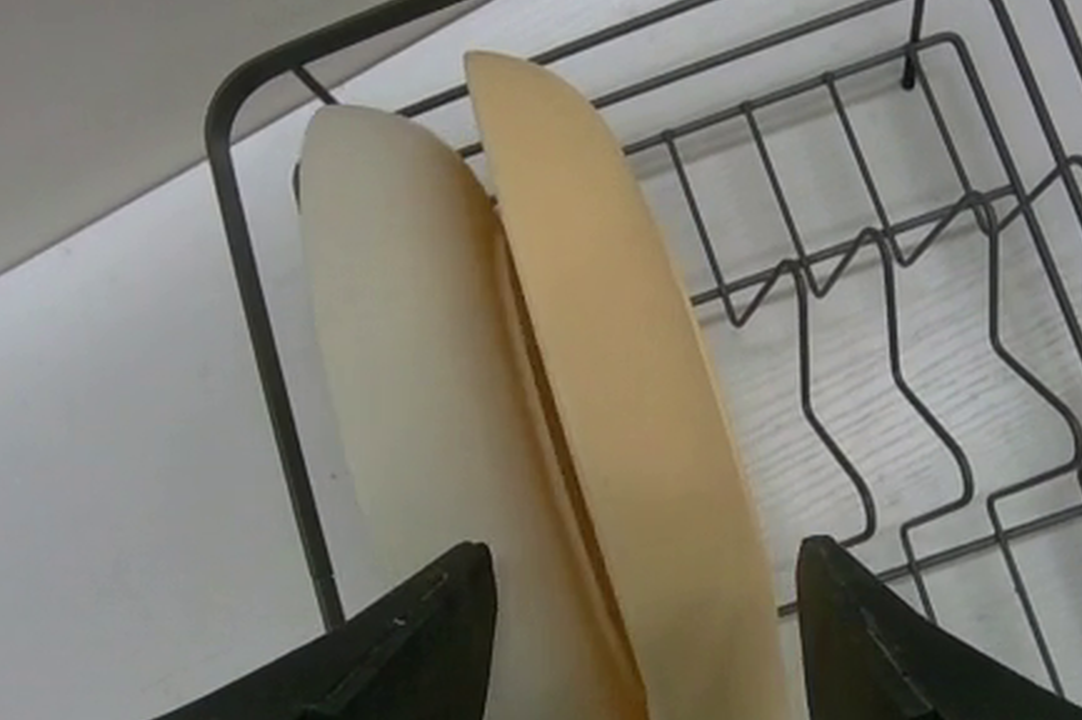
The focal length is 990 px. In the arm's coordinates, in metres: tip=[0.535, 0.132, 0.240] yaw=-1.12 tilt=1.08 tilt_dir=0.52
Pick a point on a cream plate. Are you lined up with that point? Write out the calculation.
Cream plate: pixel (411, 448)
Going straight down, the gripper lands at: (651, 562)
Offset right in the picture ≈ -0.038 m
Offset up in the picture ≈ 0.018 m
Picture right, in the arm's axes = (cos(yaw), sin(yaw)) = (cos(-1.12), sin(-1.12)) = (0.436, -0.900)
Picture up, in the arm's axes = (-sin(yaw), cos(yaw)) = (0.900, 0.436)
Move = offset right * picture right + offset up * picture up = -0.038 * (0.436, -0.900) + 0.018 * (0.900, 0.436) = (0.000, 0.042) m
Target = tip + move = (0.535, 0.132) + (0.000, 0.042) = (0.535, 0.174) m
Distance to move = sqrt(0.000^2 + 0.042^2) = 0.042 m
Lined up (within 0.02 m)? 0.042 >= 0.02, so no
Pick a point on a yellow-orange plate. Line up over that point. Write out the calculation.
Yellow-orange plate: pixel (625, 401)
Going straight down, the gripper lands at: (651, 562)
Offset right in the picture ≈ -0.003 m
Offset up in the picture ≈ 0.025 m
Picture right, in the arm's axes = (cos(yaw), sin(yaw)) = (cos(-1.12), sin(-1.12)) = (0.436, -0.900)
Picture up, in the arm's axes = (-sin(yaw), cos(yaw)) = (0.900, 0.436)
Move = offset right * picture right + offset up * picture up = -0.003 * (0.436, -0.900) + 0.025 * (0.900, 0.436) = (0.021, 0.014) m
Target = tip + move = (0.535, 0.132) + (0.021, 0.014) = (0.556, 0.146) m
Distance to move = sqrt(0.021^2 + 0.014^2) = 0.025 m
Lined up already (within 0.02 m)? 0.025 >= 0.02, so no
